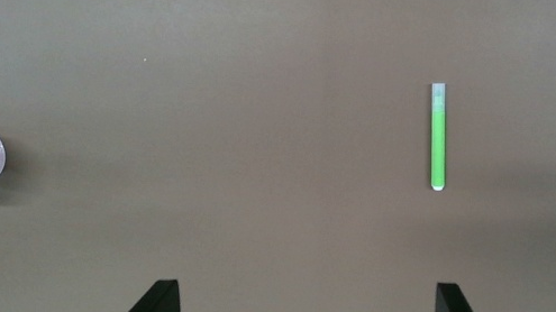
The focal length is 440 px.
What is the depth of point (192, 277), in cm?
58.5
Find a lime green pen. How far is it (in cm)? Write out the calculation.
Position in the image: (437, 88)
Opposite edges: (438, 83), (438, 190)
Apparent span = 190 - 83 = 107 px
Real span ≈ 13.3 cm
Distance = focal length · real span / apparent span = 440 · 13.3 / 107 = 54.7 cm
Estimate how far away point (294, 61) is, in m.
0.536
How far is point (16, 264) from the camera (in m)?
0.593
